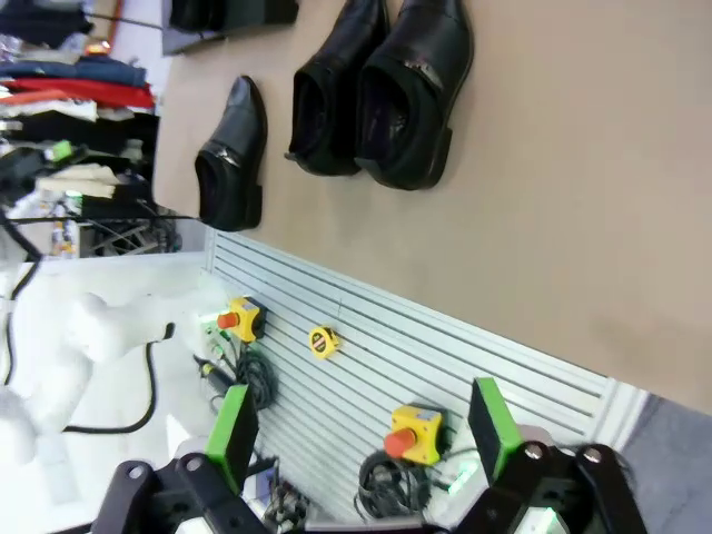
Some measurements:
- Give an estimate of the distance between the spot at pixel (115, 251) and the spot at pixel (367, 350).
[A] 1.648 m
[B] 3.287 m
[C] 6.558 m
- [B] 3.287 m
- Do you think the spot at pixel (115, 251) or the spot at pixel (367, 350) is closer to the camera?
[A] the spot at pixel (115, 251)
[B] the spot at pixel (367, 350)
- [B] the spot at pixel (367, 350)
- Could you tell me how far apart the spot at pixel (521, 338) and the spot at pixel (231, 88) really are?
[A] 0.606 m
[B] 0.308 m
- [A] 0.606 m
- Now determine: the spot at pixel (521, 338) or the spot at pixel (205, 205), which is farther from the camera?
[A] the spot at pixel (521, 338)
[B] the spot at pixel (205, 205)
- [B] the spot at pixel (205, 205)
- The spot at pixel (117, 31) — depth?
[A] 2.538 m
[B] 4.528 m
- [B] 4.528 m
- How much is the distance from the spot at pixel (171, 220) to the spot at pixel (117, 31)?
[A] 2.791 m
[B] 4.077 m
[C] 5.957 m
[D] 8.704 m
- [B] 4.077 m
